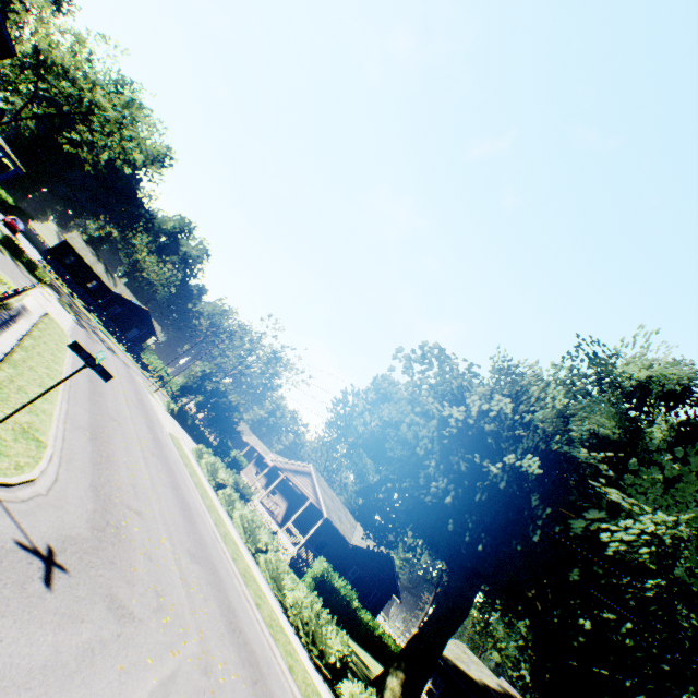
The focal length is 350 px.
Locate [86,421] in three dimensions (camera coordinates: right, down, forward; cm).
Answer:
(-976, 270, 1298)

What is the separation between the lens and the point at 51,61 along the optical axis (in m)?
37.8

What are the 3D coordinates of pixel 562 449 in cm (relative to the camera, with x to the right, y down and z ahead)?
(1005, 476, 1645)

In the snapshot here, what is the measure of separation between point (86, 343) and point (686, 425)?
3722 cm

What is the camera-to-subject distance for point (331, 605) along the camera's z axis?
25.7 metres

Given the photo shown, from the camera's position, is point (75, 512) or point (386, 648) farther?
point (386, 648)

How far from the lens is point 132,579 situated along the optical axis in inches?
296

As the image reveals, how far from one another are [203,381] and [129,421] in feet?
78.5

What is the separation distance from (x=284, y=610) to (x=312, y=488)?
629 inches

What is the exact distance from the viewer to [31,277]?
28719mm

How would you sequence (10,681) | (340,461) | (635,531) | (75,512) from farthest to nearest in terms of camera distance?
1. (340,461)
2. (635,531)
3. (75,512)
4. (10,681)

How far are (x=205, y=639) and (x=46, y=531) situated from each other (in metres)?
4.49

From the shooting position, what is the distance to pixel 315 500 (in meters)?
30.3

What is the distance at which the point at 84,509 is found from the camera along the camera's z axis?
8023 millimetres

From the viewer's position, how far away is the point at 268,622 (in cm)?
1261

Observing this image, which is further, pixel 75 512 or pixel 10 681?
pixel 75 512

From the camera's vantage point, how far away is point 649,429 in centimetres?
1612

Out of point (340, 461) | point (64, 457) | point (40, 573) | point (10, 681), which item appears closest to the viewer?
point (10, 681)

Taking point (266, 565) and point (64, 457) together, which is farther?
point (266, 565)

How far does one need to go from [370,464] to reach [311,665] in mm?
9088

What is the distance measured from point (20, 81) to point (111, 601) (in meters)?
62.5

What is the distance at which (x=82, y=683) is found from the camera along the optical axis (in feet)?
15.2

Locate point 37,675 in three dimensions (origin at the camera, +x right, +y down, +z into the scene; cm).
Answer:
(-376, 394, 421)
